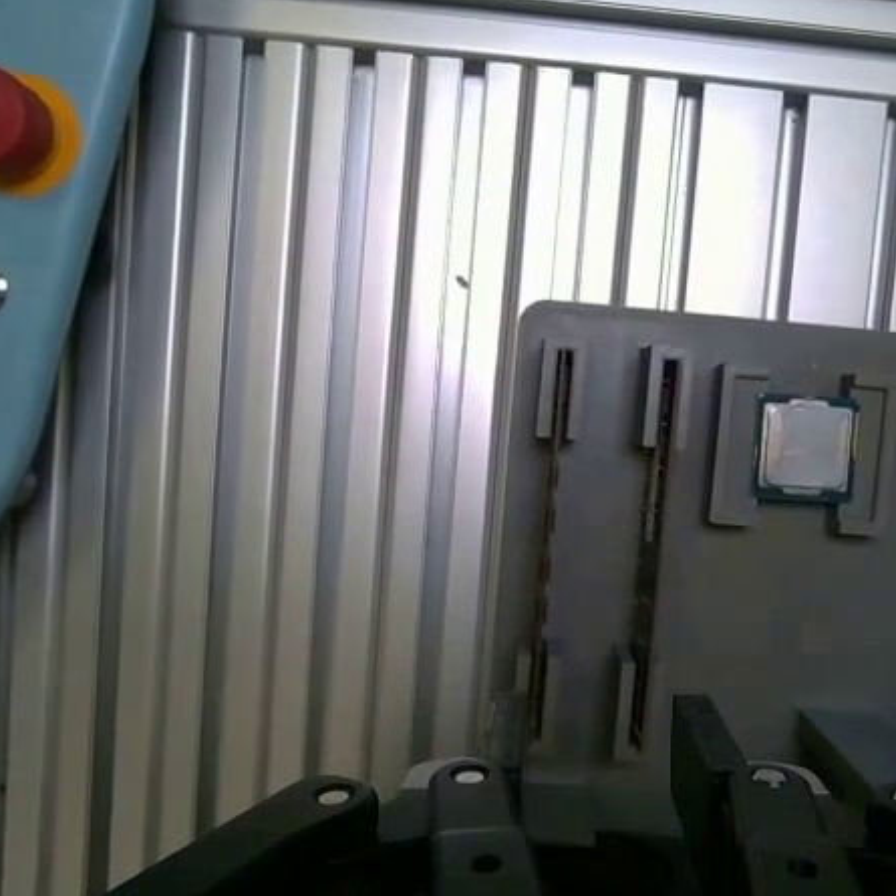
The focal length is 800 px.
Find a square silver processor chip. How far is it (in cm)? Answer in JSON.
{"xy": [808, 431], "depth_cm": 28.1}
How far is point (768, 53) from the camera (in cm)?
29.1
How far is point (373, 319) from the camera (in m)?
0.292
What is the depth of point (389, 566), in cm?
29.8
